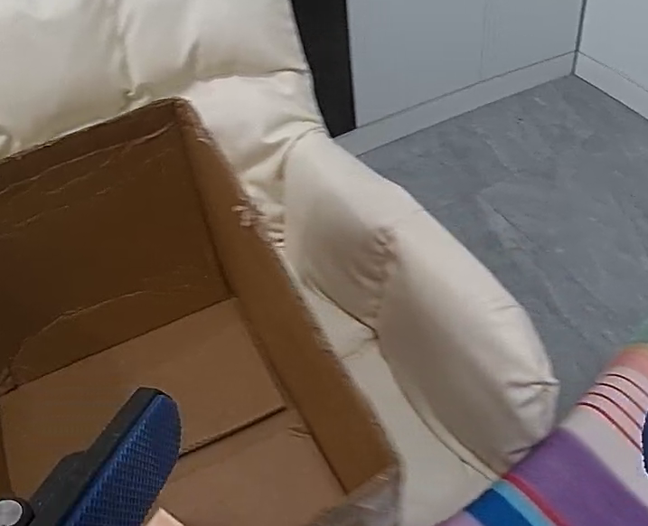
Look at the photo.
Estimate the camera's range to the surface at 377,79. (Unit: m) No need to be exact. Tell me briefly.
The depth of the surface at 377,79 is 1.21 meters.
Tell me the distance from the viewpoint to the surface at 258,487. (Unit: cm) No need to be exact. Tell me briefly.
The range from the camera to the surface at 258,487 is 39 centimeters.
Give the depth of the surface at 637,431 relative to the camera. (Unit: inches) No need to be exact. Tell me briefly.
The surface at 637,431 lies at roughly 13 inches from the camera.
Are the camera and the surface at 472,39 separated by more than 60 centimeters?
Yep.
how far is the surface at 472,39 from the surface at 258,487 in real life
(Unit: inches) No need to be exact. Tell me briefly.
Taking depth into account, the surface at 258,487 and the surface at 472,39 are 47 inches apart.
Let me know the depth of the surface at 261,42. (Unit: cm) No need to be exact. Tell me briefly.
Measured from the camera, the surface at 261,42 is 50 centimeters away.
